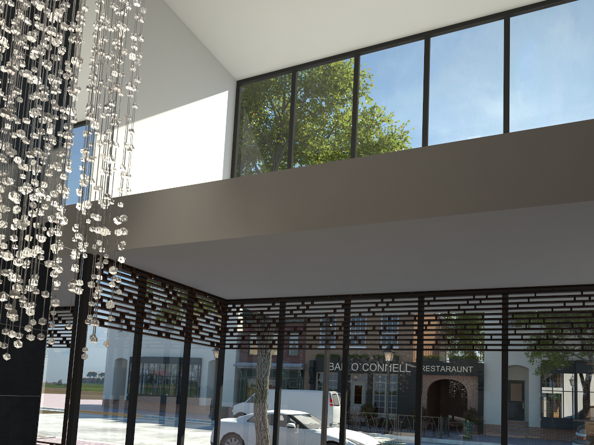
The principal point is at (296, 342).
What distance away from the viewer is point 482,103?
18.2 ft

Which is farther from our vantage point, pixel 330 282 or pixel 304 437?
pixel 304 437

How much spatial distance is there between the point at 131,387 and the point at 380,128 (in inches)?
164

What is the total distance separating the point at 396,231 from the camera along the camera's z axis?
3597 millimetres

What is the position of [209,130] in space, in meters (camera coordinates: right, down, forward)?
(-1.12, -2.74, 6.44)

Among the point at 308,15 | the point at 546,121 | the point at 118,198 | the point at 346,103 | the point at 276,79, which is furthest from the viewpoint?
the point at 276,79

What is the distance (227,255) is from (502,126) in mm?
3406

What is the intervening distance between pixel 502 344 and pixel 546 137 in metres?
2.49

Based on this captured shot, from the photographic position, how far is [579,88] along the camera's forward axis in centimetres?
515

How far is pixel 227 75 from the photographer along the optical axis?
268 inches

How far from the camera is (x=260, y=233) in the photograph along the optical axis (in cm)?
384

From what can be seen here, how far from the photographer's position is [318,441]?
19.4 feet

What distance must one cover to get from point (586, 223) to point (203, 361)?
14.6 ft

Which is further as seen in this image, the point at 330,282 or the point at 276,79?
the point at 276,79

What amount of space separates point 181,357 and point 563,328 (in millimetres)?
4115

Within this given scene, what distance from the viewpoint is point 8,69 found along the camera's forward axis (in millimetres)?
2314

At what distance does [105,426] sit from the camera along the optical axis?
16.0ft

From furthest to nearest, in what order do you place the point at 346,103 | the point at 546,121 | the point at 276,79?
the point at 276,79, the point at 346,103, the point at 546,121

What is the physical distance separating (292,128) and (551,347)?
416 centimetres

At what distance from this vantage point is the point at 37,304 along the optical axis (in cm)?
420

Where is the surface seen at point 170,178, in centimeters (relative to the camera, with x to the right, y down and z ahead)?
(-145, -189, 574)

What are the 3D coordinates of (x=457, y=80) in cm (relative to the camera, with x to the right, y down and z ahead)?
(183, -299, 570)

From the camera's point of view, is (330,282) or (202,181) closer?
(330,282)
